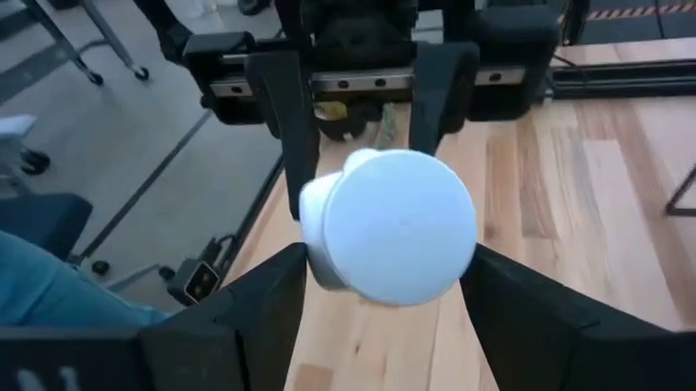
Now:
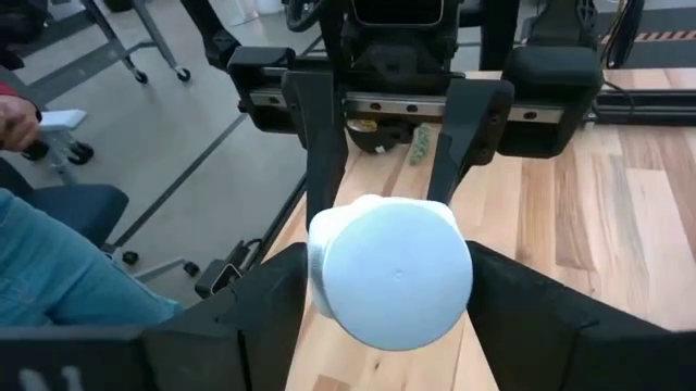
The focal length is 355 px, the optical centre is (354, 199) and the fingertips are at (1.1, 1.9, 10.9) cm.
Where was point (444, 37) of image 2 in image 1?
[403, 6]
